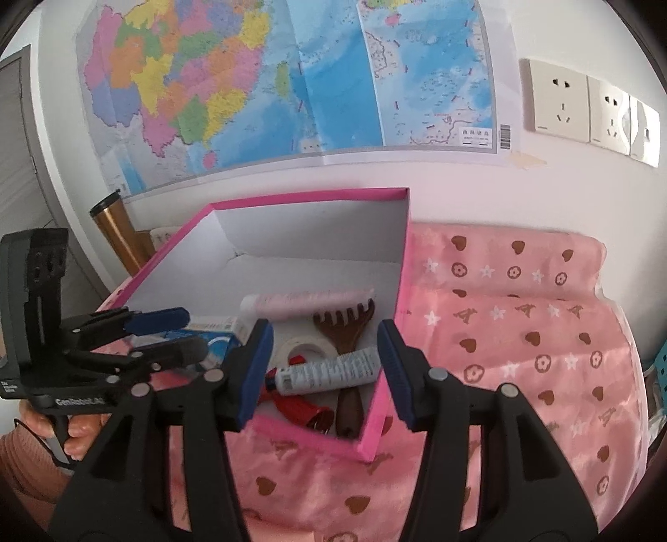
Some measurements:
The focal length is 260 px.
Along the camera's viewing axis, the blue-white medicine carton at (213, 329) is 26.6 cm out.
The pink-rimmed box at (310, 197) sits 30.0 cm from the camera.
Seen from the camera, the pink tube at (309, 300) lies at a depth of 27.8 cm.
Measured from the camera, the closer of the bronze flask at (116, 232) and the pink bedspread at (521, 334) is the pink bedspread.
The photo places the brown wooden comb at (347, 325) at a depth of 25.4 cm.
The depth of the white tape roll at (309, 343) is 24.6 cm.
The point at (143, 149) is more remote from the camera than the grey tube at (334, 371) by 20.7 cm.
